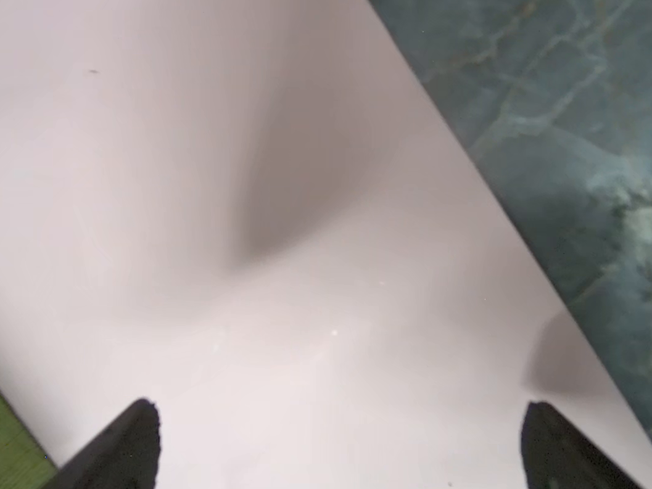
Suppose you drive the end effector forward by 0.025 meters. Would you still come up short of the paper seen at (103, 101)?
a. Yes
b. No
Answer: a
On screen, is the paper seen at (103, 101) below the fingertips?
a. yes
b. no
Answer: b
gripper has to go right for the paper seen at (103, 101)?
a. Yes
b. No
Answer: b
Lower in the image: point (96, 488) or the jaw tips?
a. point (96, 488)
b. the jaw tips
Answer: a
